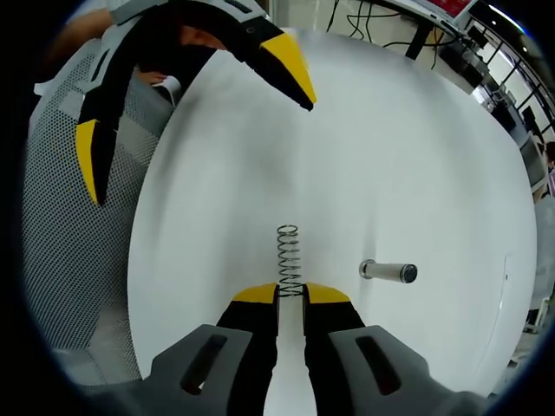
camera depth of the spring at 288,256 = 13.8 cm
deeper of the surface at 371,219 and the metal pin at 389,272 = the surface at 371,219
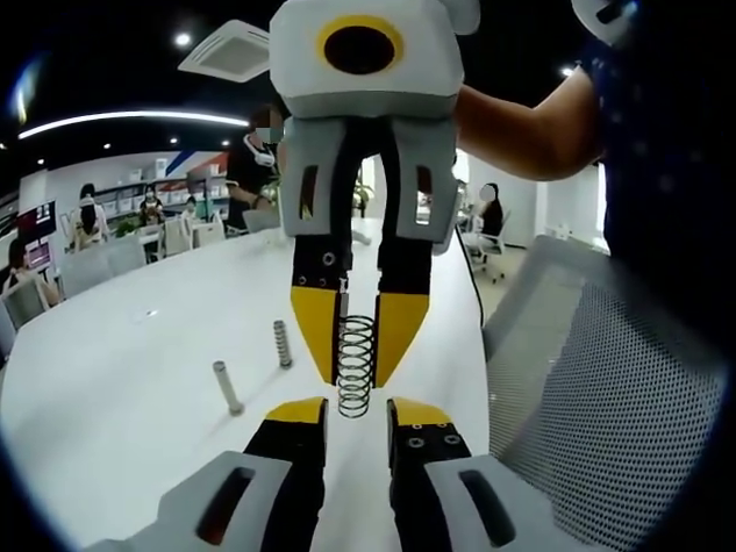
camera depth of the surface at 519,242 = 453.9 cm
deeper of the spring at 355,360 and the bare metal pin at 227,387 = the bare metal pin
